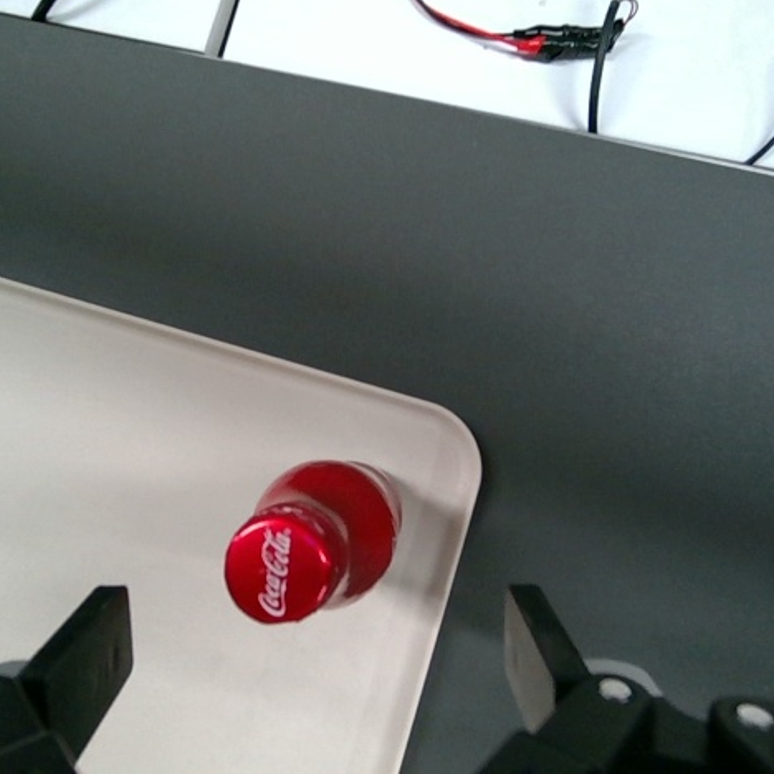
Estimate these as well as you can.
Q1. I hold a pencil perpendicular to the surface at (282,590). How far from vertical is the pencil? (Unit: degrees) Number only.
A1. 9

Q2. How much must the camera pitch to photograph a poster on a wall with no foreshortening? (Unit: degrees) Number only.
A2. 82

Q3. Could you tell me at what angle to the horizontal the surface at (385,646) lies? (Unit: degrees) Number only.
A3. 1

